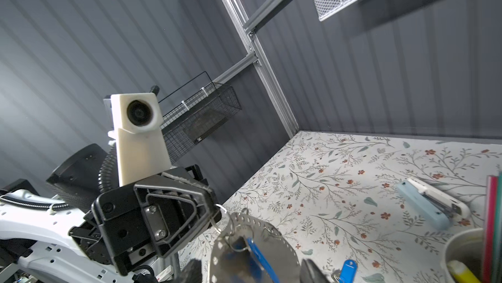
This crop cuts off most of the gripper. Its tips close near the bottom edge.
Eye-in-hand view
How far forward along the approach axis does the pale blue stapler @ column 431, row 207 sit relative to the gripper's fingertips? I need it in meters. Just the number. 0.191
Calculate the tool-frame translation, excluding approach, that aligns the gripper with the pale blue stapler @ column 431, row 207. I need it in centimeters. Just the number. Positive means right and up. (31.7, -12.3)
